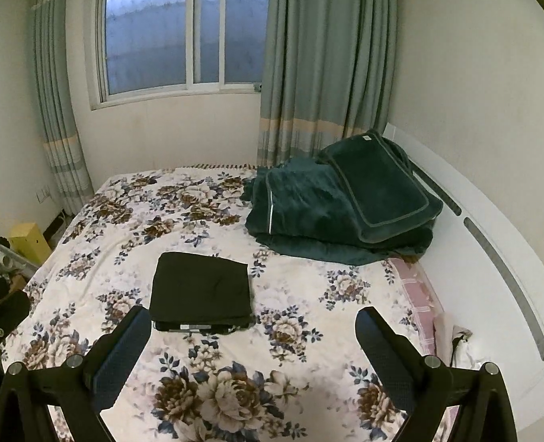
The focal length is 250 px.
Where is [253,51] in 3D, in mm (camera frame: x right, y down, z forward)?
(-105, -1231, 1467)

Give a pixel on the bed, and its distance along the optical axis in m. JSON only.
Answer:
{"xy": [294, 285], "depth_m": 0.915}

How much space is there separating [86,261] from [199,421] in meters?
0.838

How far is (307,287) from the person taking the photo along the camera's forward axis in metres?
0.914

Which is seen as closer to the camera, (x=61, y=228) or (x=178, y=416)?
(x=178, y=416)

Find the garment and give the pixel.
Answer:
(201, 290)

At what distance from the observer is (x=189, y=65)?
1.476m

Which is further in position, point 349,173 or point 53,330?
point 349,173

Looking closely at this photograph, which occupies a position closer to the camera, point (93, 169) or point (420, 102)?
point (420, 102)

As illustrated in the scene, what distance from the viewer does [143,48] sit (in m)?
1.354

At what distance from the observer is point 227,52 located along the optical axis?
4.763 ft

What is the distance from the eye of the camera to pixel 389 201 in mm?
968

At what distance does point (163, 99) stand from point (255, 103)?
667 millimetres

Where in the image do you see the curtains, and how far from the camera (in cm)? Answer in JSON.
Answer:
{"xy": [327, 58], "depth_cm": 134.6}

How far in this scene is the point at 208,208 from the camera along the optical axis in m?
1.232

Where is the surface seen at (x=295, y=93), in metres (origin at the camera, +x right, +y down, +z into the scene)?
(0.167, -0.859, 1.493)

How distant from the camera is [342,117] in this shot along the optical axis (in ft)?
5.186

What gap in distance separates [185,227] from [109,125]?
124.7 cm

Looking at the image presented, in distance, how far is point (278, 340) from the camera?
2.399 feet

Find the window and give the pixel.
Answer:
[183, 30]

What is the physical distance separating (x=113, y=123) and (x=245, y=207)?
1.324 metres
